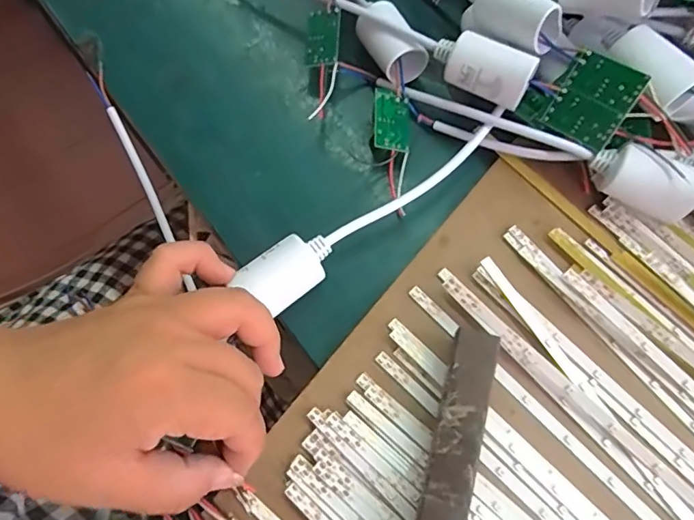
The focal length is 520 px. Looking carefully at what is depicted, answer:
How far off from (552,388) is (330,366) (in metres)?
0.108

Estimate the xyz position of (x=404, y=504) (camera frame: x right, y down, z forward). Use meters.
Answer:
(0.026, 0.111, 0.234)

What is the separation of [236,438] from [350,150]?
0.573 feet

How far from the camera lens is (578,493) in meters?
0.239

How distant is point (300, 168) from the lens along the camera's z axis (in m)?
0.304

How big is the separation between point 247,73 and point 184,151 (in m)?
0.065

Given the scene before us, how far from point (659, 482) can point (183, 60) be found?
0.354 m

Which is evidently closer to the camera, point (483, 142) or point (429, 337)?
point (429, 337)

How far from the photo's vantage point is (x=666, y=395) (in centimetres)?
25.2

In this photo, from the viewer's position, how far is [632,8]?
25.7 cm

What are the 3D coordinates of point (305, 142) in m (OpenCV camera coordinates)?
(-0.025, -0.070, 0.309)

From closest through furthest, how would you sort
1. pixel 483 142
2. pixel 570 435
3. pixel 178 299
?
1. pixel 178 299
2. pixel 570 435
3. pixel 483 142

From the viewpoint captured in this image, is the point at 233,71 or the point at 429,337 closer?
the point at 429,337

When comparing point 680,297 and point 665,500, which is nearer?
point 665,500

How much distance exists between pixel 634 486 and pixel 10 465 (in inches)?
10.23

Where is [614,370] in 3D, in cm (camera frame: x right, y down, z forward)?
(13.3, 5.5, 25.7)

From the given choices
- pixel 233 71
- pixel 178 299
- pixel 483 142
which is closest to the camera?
pixel 178 299

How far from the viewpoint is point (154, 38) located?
13.41 inches

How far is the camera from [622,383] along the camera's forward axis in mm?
254

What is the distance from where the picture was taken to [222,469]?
0.217 metres

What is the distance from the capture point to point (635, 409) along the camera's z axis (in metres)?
0.250

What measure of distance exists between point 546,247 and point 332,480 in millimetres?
162

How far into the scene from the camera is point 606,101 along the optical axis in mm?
263
